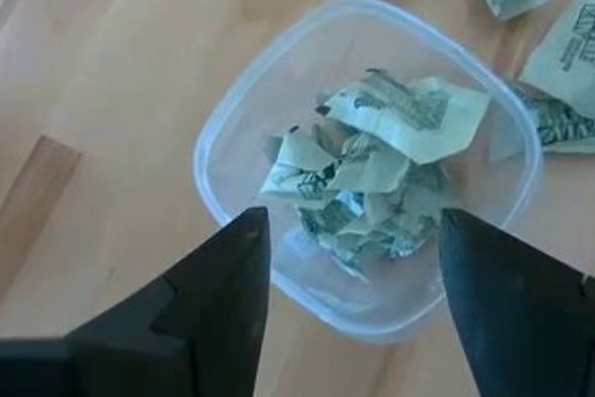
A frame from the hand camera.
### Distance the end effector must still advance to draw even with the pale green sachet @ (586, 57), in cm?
9.2 centimetres

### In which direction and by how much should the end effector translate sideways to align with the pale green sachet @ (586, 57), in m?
right: 0.090 metres

